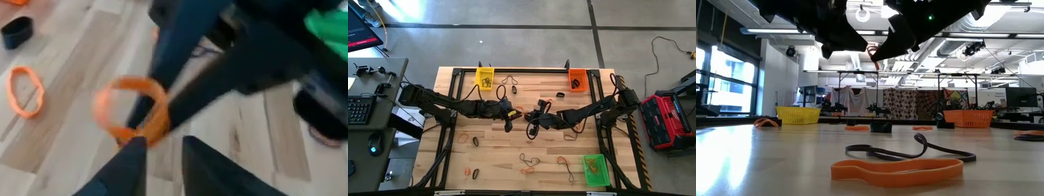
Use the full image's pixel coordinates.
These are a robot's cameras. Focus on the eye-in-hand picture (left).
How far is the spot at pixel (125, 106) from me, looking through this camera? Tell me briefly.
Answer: Somewhere near 34.6 cm.
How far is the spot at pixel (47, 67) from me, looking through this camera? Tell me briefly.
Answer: Somewhere near 36.8 cm.
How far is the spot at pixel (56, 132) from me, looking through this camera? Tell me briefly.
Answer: Somewhere near 30.9 cm.
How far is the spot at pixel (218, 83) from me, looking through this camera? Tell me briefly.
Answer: Somewhere near 13.4 cm.
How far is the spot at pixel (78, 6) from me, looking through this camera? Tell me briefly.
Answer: Somewhere near 47.3 cm.
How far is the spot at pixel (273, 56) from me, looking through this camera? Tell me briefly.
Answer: Somewhere near 13.2 cm.
